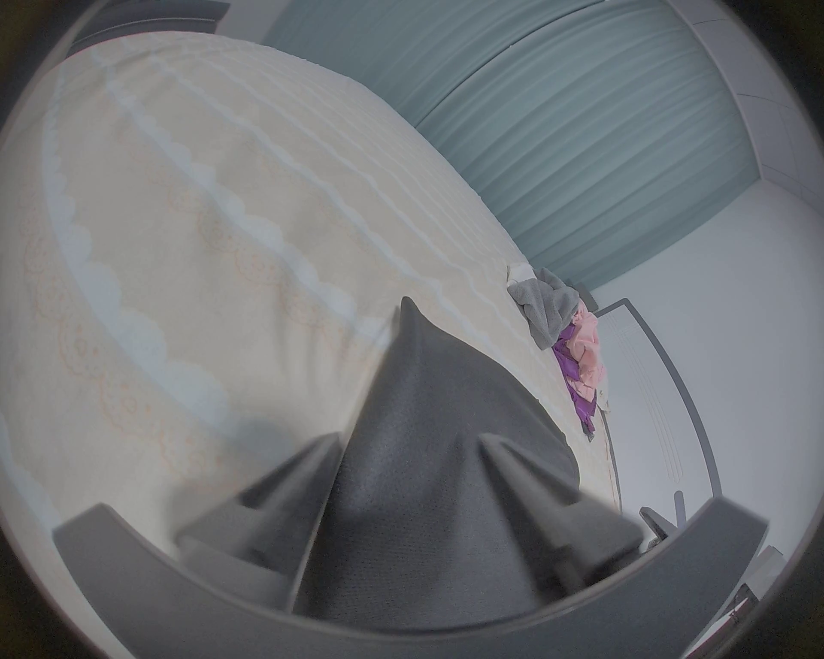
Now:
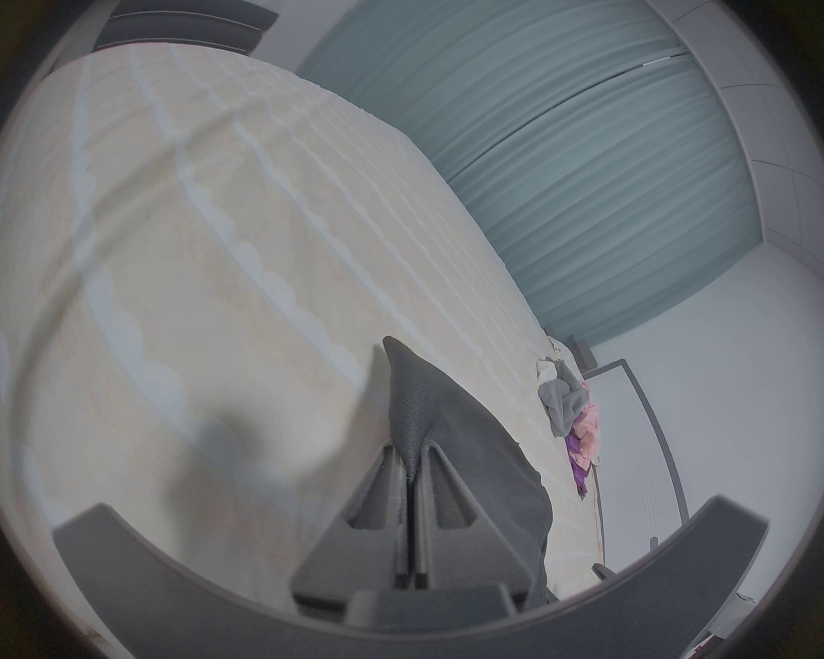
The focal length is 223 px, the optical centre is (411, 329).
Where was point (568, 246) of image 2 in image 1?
[551, 180]
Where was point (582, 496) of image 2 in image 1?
[589, 436]
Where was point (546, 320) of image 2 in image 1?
[539, 264]
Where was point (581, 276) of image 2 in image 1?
[570, 213]
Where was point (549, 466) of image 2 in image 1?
[526, 367]
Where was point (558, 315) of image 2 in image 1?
[550, 257]
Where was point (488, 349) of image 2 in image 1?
[395, 190]
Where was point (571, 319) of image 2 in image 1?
[565, 261]
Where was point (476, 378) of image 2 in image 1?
[346, 184]
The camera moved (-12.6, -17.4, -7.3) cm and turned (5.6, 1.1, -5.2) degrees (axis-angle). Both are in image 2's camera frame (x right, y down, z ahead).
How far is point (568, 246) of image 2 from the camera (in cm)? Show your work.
Same point in image 1: (551, 180)
Lens distortion: too large to triangulate
Depth by eye ≈ 125.5 cm
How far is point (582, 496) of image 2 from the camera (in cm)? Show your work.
Same point in image 1: (589, 436)
Lens distortion: too large to triangulate
Depth by eye ≈ 49.9 cm
